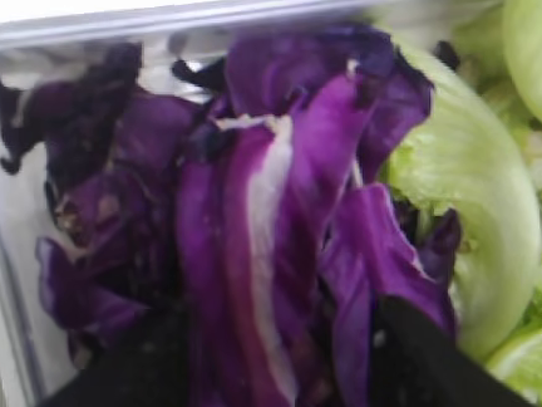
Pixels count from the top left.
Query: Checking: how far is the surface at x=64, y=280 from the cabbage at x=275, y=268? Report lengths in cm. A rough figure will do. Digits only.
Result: 4
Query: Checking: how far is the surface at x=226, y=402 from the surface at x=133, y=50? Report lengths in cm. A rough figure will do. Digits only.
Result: 8
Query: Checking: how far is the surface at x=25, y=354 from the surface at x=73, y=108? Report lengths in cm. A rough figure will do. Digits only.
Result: 5
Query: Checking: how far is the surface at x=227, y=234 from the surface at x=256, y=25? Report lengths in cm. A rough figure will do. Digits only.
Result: 4
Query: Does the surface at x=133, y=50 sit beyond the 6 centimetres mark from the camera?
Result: Yes
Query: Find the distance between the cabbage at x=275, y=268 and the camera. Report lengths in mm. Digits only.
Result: 136
